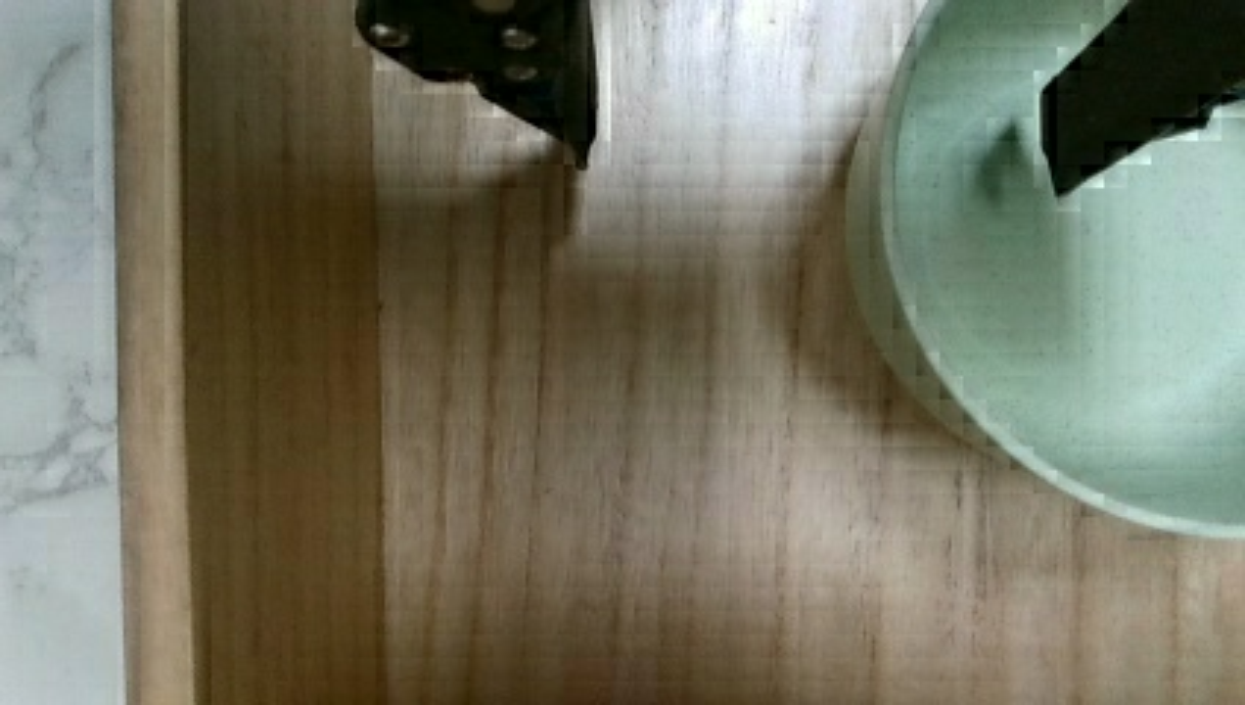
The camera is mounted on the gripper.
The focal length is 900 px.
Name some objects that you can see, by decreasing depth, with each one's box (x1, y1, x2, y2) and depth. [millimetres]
- wooden tray: [115, 0, 1245, 705]; 198 mm
- light green bowl: [849, 0, 1245, 538]; 196 mm

